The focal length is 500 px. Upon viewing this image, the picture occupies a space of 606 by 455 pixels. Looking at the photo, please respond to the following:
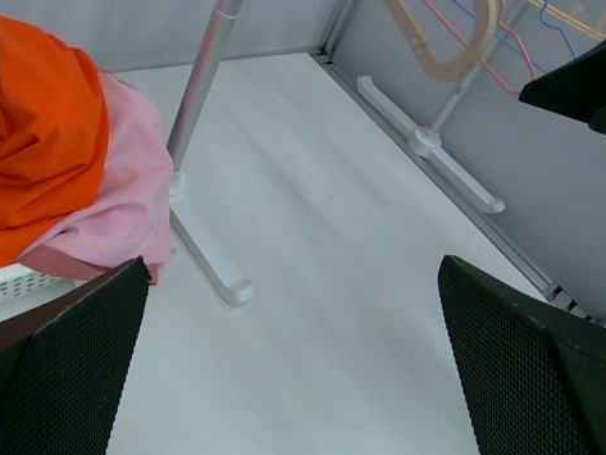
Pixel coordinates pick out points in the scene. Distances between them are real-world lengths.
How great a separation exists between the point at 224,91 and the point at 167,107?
109 millimetres

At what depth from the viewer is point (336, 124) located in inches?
33.95

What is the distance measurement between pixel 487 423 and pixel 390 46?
94.5 centimetres

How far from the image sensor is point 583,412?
0.08 m

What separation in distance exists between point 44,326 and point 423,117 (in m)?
0.94

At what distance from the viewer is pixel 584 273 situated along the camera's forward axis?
0.82 meters

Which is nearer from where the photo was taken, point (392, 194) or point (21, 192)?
point (21, 192)

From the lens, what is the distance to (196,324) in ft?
1.76

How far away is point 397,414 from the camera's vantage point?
557 mm

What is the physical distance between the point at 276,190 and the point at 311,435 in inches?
13.03

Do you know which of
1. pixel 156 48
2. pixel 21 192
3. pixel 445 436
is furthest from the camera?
pixel 156 48

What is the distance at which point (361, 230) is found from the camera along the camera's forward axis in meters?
0.72

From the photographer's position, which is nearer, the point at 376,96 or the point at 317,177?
the point at 317,177

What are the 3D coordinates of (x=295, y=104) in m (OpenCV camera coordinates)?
(-0.013, -0.212, 0.856)

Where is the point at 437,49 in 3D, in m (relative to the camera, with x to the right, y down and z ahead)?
(0.244, -0.323, 0.897)

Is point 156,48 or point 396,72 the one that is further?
point 396,72

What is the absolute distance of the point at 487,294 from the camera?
11.4 centimetres

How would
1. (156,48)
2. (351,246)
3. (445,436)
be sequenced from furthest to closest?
(156,48)
(351,246)
(445,436)

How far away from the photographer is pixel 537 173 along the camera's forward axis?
830 mm

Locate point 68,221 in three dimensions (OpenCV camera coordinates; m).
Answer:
(-0.206, -0.006, 0.436)

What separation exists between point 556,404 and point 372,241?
2.068 ft

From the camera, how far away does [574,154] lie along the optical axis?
0.78 m

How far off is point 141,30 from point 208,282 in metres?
0.42
